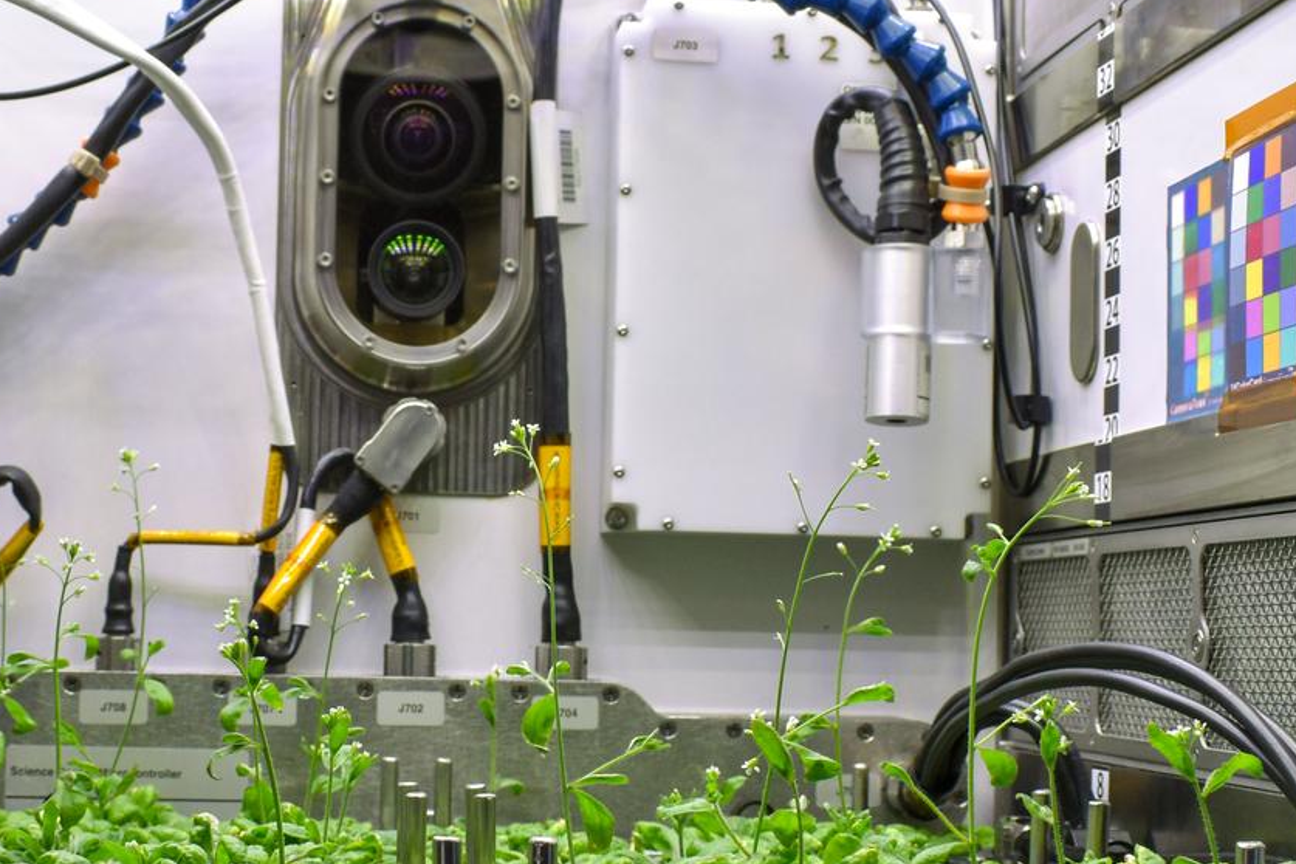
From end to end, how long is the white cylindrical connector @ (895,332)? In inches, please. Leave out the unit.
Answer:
2.8
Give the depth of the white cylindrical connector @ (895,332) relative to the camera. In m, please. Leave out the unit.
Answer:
0.746
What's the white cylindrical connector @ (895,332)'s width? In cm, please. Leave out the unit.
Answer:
2.5
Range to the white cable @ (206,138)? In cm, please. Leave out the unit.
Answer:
73.8
